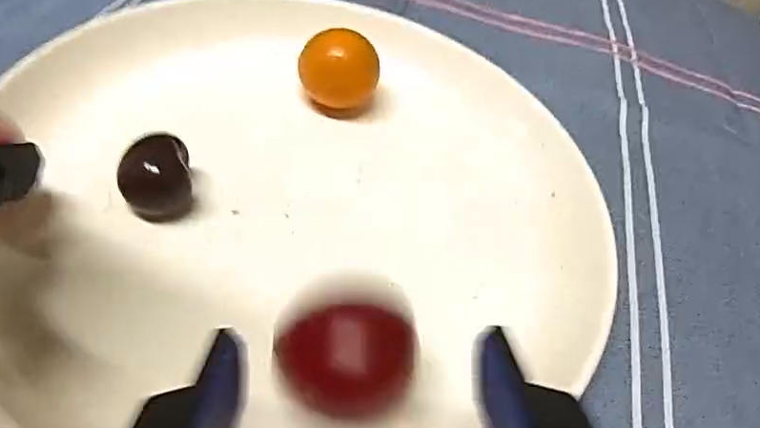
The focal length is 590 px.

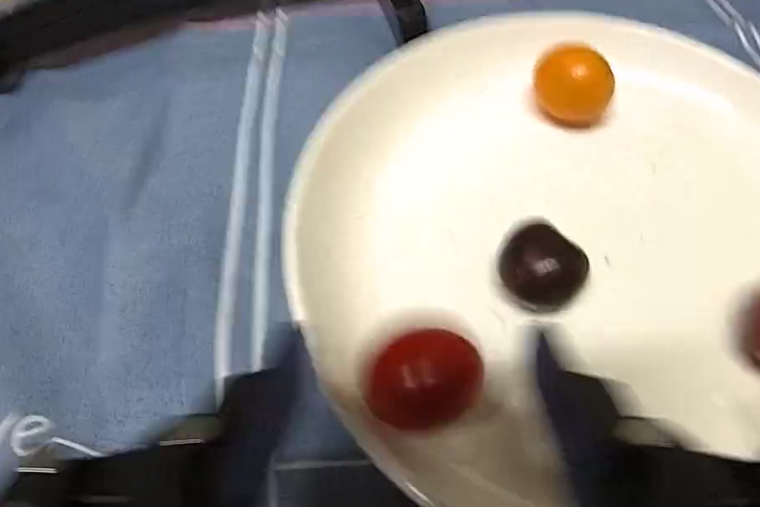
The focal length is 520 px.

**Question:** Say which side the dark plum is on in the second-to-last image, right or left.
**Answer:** left

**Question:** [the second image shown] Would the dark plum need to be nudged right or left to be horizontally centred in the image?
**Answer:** left

